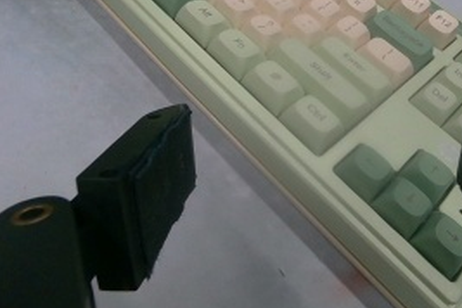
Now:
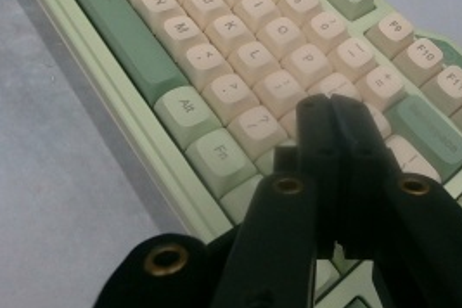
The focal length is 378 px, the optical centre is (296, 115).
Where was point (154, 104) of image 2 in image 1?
[177, 13]
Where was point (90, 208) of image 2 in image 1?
[123, 102]
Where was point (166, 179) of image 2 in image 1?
[194, 67]
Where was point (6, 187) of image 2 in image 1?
[45, 86]
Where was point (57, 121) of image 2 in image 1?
[83, 40]
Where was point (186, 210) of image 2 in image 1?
[213, 88]
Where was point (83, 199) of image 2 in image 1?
[116, 96]
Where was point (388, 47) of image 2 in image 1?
out of view
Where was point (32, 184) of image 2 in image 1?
[68, 84]
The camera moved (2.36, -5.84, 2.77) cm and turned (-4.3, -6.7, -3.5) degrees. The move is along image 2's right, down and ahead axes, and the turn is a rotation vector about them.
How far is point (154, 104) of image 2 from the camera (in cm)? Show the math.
Match in image 1: (177, 13)
Lens distortion: small
With the camera's turn undone = (177, 13) rotated by (4.3, 6.7, 3.5) degrees = (229, -20)
Disparity in y = -20 − 104 = -124 px
Pixels from centre = -20 − 115 = -135 px
Depth = (focal length × move down − pixels from centre × move ahead) / disparity = (378 × (-5.84) − (-135) × 2.77) / (-124) = (-2207.52 − (-373.95)) / (-124) = -1833.57 / (-124) = 14.8 cm
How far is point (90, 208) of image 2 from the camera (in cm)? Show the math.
Match in image 1: (123, 102)
Lens distortion: small
With the camera's turn undone = (123, 102) rotated by (4.3, 6.7, 3.5) degrees = (175, 66)
Disparity in y = 66 − 208 = -142 px
Pixels from centre = 66 − 115 = -49 px
Depth = (focal length × move down − pixels from centre × move ahead) / disparity = (378 × (-5.84) − (-49) × 2.77) / (-142) = (-2207.52 − (-135.73)) / (-142) = -2071.79 / (-142) = 14.6 cm
